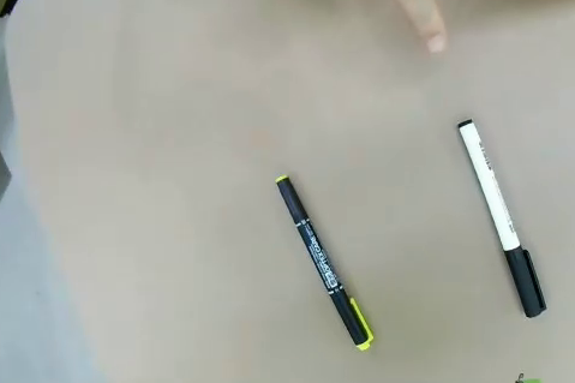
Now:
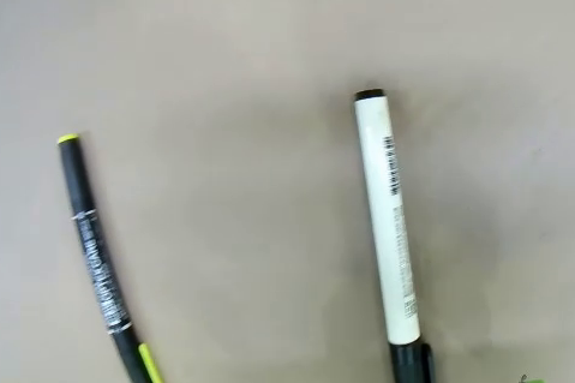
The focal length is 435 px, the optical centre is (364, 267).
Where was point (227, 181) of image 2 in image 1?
[397, 184]
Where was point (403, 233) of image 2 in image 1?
[499, 189]
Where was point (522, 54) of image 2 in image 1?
[533, 83]
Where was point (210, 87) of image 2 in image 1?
[376, 134]
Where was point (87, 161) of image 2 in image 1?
[297, 191]
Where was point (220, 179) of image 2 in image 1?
[392, 183]
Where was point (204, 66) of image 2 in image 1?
[369, 123]
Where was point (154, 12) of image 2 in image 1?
[327, 96]
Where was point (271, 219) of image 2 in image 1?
[426, 199]
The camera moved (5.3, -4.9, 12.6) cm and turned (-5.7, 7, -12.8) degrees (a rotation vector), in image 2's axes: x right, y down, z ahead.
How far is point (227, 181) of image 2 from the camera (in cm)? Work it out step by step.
Match in image 1: (397, 184)
Lens distortion: too large to triangulate
Depth by eye ≈ 15.3 cm
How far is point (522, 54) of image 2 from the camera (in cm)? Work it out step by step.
Match in image 1: (533, 83)
Lens distortion: too large to triangulate
Depth by eye ≈ 13.0 cm
